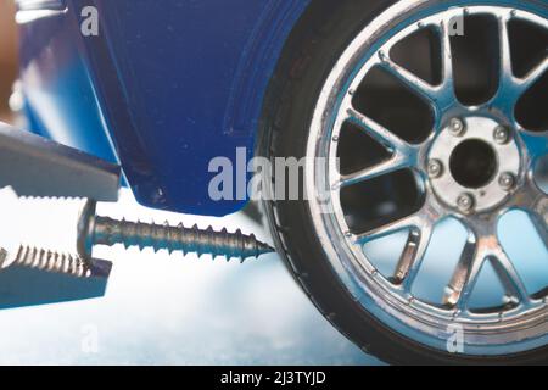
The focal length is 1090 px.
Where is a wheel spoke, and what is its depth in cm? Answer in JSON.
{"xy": [464, 274], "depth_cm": 9.6}
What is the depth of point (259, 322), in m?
0.107
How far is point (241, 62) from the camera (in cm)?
8.7
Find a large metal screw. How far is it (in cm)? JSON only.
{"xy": [163, 238], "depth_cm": 9.2}
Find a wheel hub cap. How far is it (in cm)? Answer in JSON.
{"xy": [475, 165], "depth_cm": 9.6}
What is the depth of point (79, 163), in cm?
8.8
